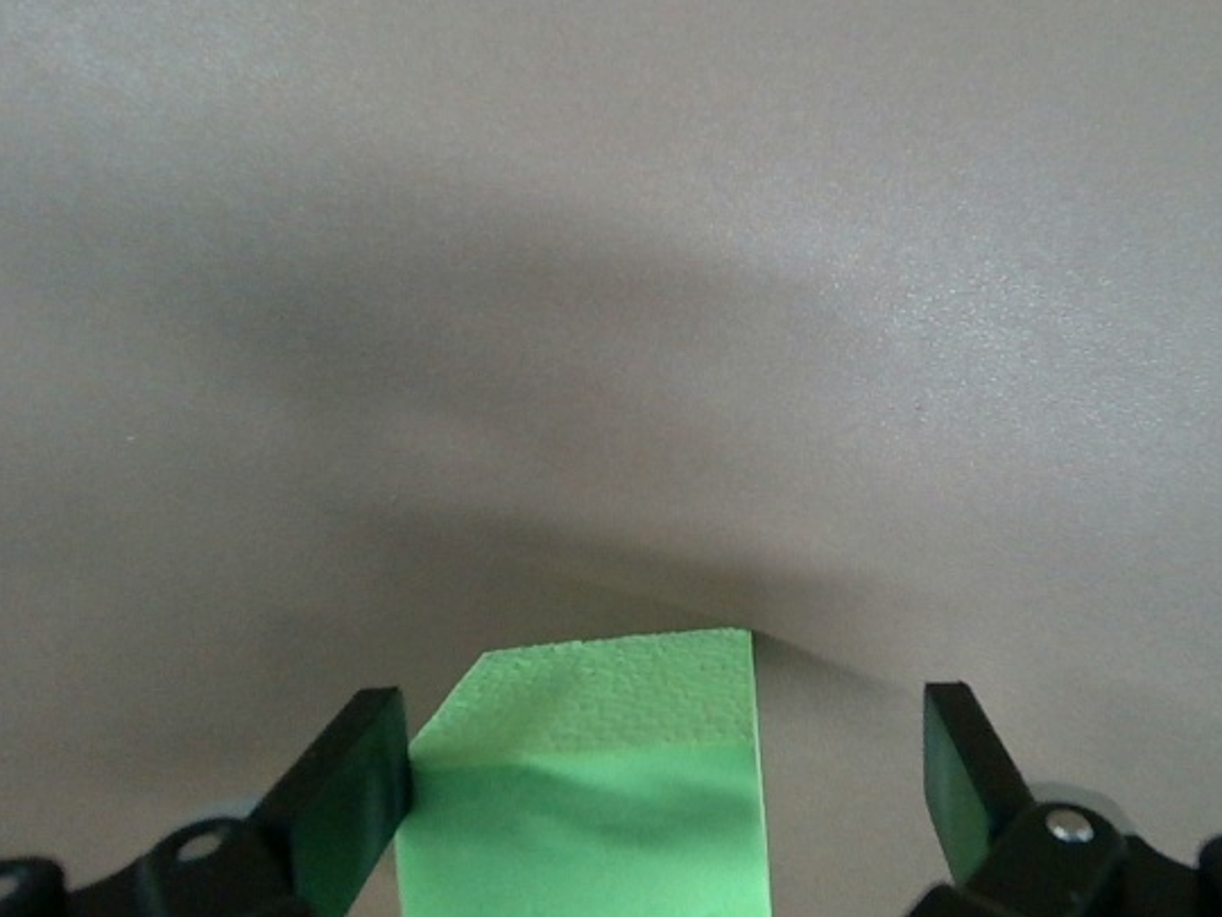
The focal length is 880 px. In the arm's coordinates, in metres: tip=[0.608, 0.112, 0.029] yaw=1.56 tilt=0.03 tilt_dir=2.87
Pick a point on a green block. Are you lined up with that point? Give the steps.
Green block: pixel (589, 782)
Going straight down, the gripper lands at: (669, 698)
Error right in the image ≈ -0.012 m
Error up in the image ≈ -0.002 m
Image right, in the arm's axes = (cos(yaw), sin(yaw)) = (cos(1.56), sin(1.56)) = (0.011, 1.000)
Image up, in the arm's axes = (-sin(yaw), cos(yaw)) = (-1.000, 0.011)
Move = error right × image right + error up × image up = -0.012 × (0.011, 1.000) + (-0.002) × (-1.000, 0.011) = (0.002, -0.012) m
Goal = tip + move = (0.608, 0.112) + (0.002, -0.012) = (0.610, 0.100) m
Distance to move = √(0.002² + (-0.012)²) = 0.012 m
Lined up (within 0.02 m)? 0.012 < 0.02, so yes
